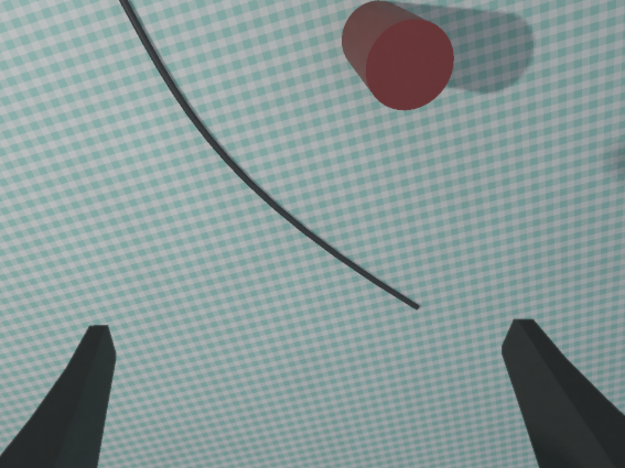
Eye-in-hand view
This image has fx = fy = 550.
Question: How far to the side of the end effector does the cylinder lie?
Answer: Right by 56mm.

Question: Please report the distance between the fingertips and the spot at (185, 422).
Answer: 415mm.

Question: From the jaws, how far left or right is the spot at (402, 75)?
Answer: Right by 60mm.

